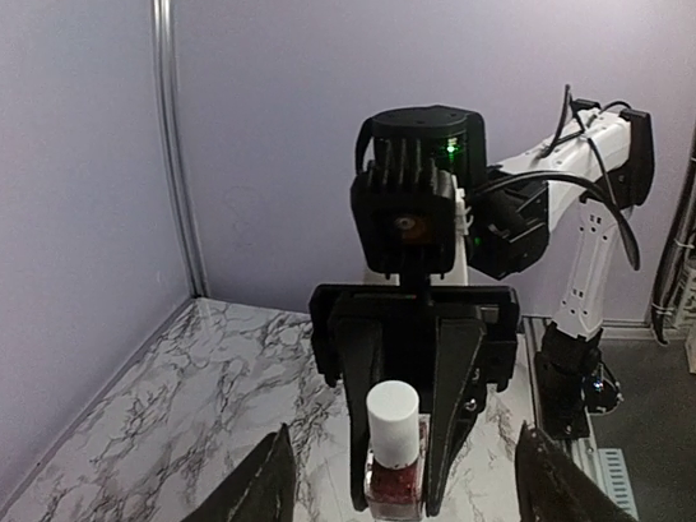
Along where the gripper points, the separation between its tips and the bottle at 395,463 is 2.5cm.
